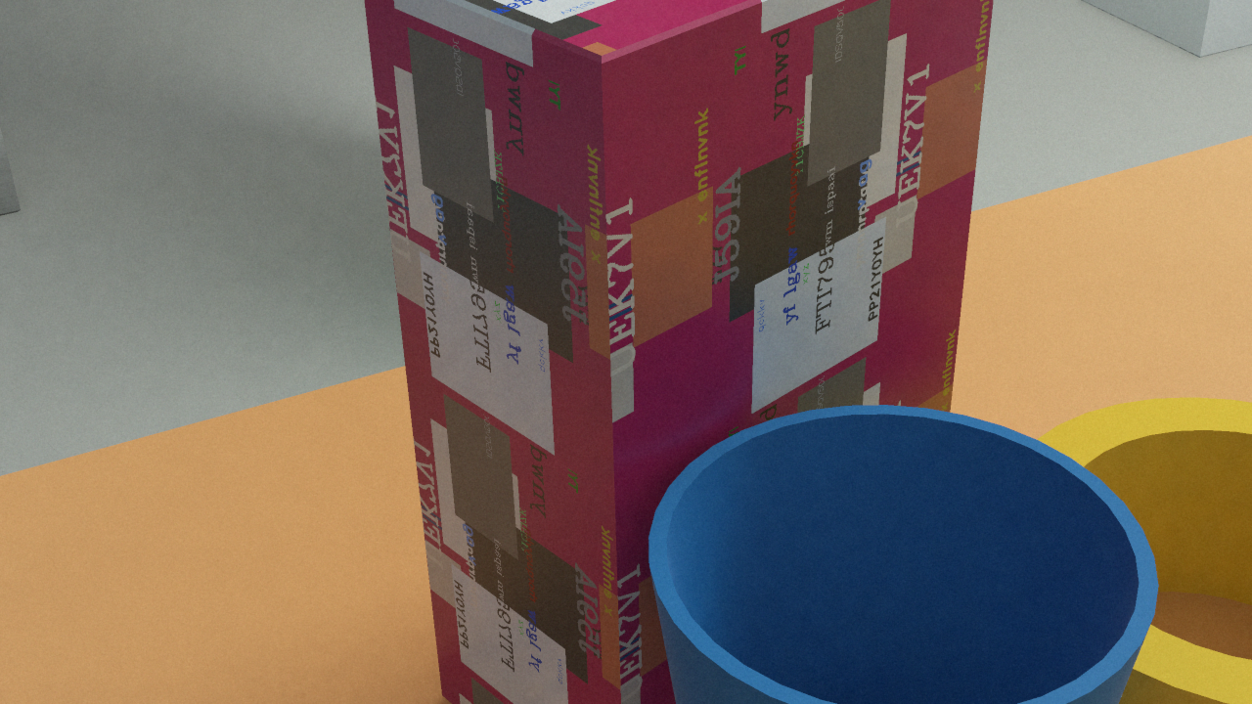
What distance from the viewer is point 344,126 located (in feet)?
7.359

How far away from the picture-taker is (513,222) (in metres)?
0.275

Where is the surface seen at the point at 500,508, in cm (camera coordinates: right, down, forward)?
(-2.4, 3.0, 31.7)

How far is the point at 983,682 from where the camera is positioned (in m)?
0.316

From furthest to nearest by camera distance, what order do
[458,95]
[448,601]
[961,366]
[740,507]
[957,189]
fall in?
[961,366] > [448,601] > [957,189] > [740,507] > [458,95]

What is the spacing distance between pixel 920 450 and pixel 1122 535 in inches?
1.71

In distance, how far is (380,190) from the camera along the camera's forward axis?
6.826 feet

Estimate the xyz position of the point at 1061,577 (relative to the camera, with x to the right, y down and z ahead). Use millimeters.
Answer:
(78, 40, 293)

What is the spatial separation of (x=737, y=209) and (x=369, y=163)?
1914 mm

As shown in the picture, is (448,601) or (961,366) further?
(961,366)

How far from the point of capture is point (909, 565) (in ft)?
1.033

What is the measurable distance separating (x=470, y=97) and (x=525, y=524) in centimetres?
8.6

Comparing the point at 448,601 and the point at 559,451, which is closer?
the point at 559,451

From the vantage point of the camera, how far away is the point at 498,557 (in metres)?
0.325

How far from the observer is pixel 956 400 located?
0.467 meters

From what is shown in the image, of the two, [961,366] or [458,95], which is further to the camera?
[961,366]

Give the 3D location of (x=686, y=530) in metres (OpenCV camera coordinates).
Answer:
(0.010, 0.031, 0.286)

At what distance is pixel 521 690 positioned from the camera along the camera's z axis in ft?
1.117

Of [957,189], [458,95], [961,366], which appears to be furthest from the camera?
[961,366]

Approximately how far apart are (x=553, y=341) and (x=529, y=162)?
0.033 m

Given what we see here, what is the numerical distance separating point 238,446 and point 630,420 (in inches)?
8.17

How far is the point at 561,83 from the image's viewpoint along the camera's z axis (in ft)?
0.820

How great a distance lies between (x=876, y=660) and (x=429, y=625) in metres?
0.118
